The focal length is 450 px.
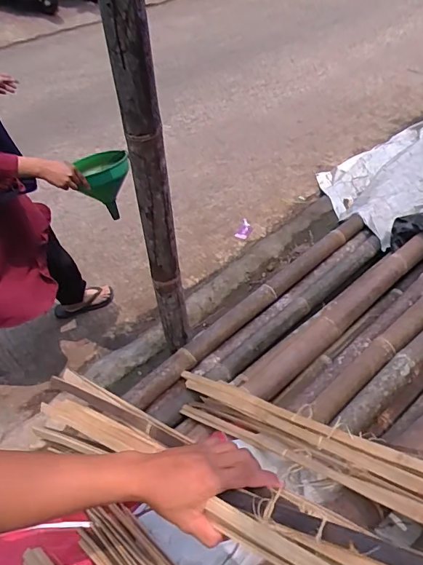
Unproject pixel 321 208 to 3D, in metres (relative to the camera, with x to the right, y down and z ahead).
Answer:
(0.635, -0.426, 2.577)

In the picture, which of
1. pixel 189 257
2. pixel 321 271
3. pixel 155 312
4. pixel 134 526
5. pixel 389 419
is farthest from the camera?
pixel 189 257

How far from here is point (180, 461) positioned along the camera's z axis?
53.1 centimetres

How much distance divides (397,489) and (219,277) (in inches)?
57.22

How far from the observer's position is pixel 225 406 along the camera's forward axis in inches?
48.34

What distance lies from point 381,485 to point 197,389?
2.161 feet

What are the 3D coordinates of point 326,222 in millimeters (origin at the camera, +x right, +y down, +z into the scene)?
(631, -328, 2446)

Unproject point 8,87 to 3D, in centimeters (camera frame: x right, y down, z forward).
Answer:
(-71.8, -69.0, 158.0)

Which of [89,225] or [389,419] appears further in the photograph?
[89,225]

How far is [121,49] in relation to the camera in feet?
2.873

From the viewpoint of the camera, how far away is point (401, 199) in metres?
2.134

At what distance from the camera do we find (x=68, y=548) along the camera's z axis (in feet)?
3.332

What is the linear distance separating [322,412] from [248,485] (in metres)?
0.789

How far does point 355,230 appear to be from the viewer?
196.6 cm

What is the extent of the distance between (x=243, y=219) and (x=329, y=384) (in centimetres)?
139.1

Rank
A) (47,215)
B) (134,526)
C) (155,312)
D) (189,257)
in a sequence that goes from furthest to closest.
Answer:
(189,257)
(155,312)
(47,215)
(134,526)

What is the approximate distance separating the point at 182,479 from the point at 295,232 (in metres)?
1.985

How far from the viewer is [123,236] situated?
2473 mm

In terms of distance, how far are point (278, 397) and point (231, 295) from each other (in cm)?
74.1

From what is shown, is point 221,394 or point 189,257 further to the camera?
point 189,257

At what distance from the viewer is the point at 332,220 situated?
2456 millimetres

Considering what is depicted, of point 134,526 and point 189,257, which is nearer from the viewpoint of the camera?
point 134,526

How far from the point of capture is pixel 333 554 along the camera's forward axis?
1.326 ft
